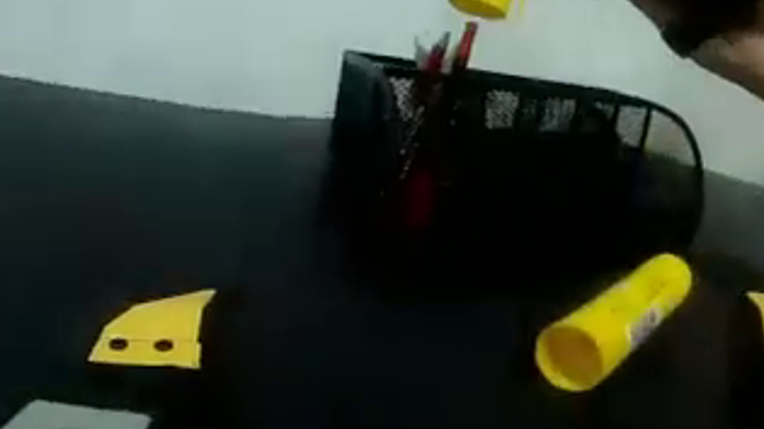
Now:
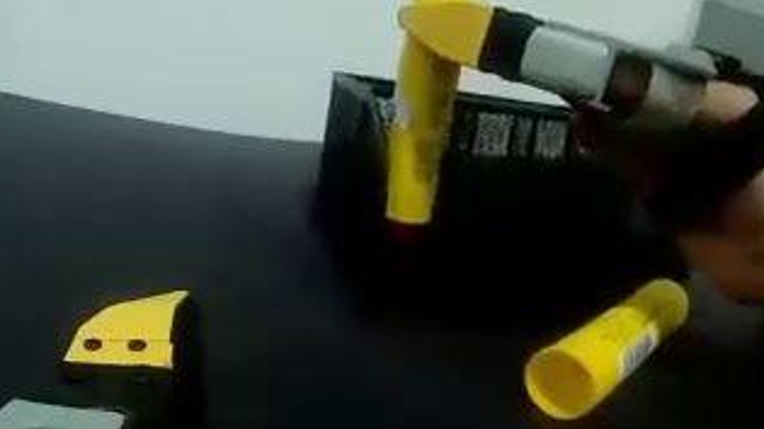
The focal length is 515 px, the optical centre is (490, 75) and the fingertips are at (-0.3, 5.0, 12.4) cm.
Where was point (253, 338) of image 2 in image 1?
[270, 319]
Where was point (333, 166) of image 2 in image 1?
[345, 143]
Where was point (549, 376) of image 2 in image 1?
[558, 350]
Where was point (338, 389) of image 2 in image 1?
[355, 365]
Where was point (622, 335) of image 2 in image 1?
[629, 309]
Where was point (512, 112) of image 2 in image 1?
[519, 90]
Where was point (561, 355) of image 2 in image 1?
[570, 329]
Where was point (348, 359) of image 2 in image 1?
[364, 337]
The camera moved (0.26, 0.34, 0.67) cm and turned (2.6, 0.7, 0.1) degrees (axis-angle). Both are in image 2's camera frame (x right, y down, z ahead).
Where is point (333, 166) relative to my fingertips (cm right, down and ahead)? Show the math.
Match in image 1: (345, 143)
Lens distortion: small
Without the rotation = (345, 143) rotated by (-2.6, -0.7, -0.1) degrees = (337, 167)
Shift in x = 337 − 333 = 4 px, too small to triangulate
Depth ≈ 30.8 cm
Right of the camera ≈ -9.8 cm
Down from the camera ≈ 5.7 cm
From the fingertips = (right, down, depth) − fingertips = (-9.8, 5.7, 30.8) − (-0.3, 5.0, 12.4) = (-9.5, 0.7, 18.4) cm
Between the fingers? no
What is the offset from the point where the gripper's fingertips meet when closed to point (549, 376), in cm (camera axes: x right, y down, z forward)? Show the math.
Match in image 1: (558, 350)
Lens distortion: too large to triangulate
Depth ≈ 15.9 cm
Right of the camera ≈ 2.1 cm
Down from the camera ≈ 10.7 cm
From the fingertips = (right, down, depth) − fingertips = (2.1, 10.7, 15.9) − (-0.3, 5.0, 12.4) = (2.4, 5.7, 3.5) cm
Between the fingers? no
